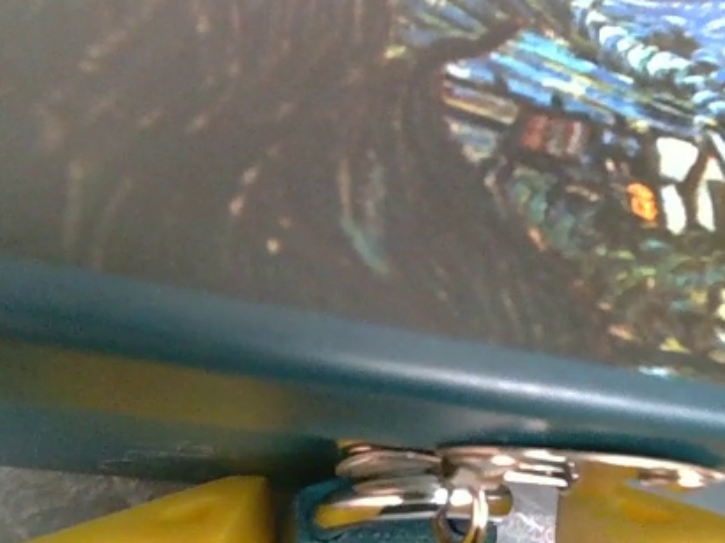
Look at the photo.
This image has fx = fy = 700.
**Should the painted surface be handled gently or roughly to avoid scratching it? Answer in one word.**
Gently

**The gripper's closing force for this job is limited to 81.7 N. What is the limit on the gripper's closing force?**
81.7 N

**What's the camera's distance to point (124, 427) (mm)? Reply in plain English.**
Close to 69 millimetres.

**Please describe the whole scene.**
A close-up shows a dark, swirling painted picture with blue, white and orange patches on a surface with a smooth teal edge. Below the edge are shiny curved metal pieces, with yellow gripper fingers at the bottom of the view.

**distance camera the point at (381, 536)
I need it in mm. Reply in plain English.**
Somewhere near 87 millimetres.

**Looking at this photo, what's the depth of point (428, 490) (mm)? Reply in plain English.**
Close to 76 millimetres.

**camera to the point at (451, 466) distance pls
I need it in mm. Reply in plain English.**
It's roughly 73 millimetres from the lens.

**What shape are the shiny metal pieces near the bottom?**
Curved, with looped parts

